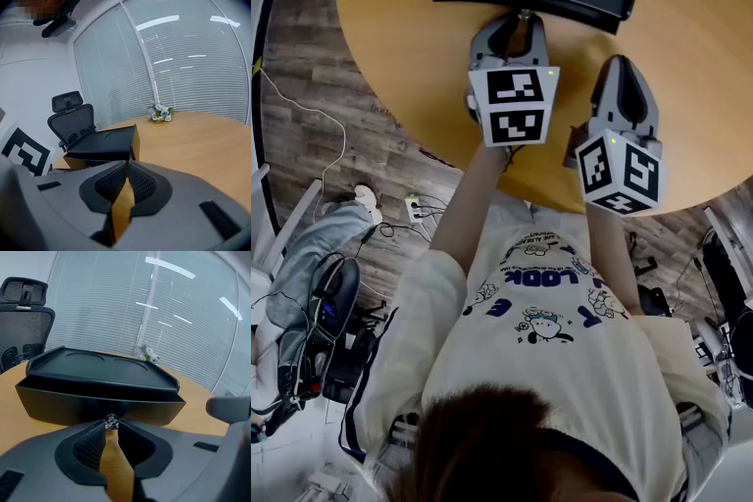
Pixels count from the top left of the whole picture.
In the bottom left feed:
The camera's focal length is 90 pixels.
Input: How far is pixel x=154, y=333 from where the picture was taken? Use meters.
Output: It's about 0.660 meters away.
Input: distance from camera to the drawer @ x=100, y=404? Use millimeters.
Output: Close to 94 millimeters.
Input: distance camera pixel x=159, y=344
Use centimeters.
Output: About 69.5 centimeters.
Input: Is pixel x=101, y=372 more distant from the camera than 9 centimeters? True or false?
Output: True
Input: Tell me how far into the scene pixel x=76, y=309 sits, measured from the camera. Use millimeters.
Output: The depth is 585 millimeters.
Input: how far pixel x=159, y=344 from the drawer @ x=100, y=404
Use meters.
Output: Estimated: 0.737 meters.
